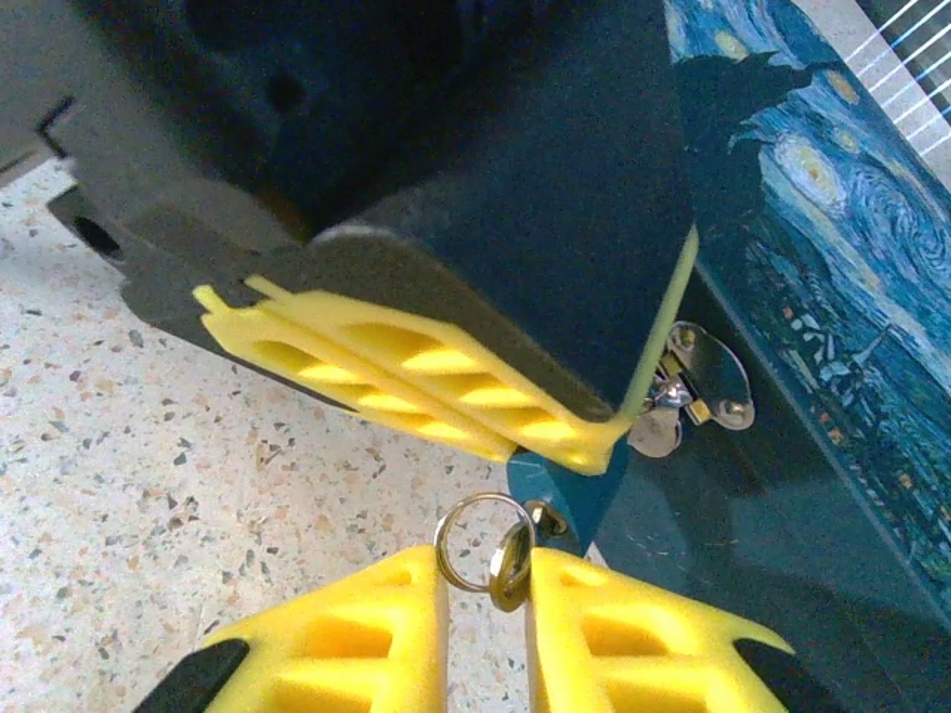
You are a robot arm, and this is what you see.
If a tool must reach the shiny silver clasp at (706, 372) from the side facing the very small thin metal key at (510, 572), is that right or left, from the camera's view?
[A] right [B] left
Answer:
B
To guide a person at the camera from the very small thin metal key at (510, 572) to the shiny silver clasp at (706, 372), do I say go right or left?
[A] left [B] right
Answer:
B
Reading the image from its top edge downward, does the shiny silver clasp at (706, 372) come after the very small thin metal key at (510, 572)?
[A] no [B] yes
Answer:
A
